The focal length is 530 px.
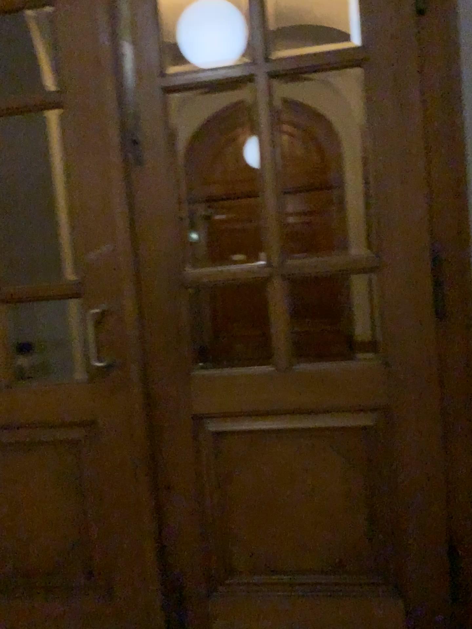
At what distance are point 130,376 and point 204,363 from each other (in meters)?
0.28

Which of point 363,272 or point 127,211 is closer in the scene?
point 363,272

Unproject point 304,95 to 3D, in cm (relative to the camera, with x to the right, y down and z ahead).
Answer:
(25, -75, 186)

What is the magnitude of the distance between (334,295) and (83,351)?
930 mm

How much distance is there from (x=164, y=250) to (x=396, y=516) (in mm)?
1264

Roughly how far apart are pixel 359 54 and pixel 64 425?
67.8 inches

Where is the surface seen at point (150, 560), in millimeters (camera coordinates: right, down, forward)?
(-319, 949, 1977)

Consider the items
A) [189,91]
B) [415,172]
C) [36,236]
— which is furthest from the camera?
[36,236]

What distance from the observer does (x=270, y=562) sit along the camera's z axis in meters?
1.96

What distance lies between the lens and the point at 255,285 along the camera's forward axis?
193 cm

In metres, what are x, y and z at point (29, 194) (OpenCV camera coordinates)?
(-0.80, -0.44, 2.04)

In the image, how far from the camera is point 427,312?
5.94 ft

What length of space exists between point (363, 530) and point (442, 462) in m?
0.37

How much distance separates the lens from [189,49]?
1862 millimetres

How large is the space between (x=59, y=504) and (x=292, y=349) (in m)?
1.09

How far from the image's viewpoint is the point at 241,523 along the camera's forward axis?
1965 millimetres

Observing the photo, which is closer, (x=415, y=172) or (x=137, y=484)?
(x=415, y=172)

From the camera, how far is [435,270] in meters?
1.81

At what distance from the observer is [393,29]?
1755 millimetres

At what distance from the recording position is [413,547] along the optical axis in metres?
1.87

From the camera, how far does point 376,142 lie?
1787 millimetres

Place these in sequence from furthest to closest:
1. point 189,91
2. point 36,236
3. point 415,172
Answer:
1. point 36,236
2. point 189,91
3. point 415,172
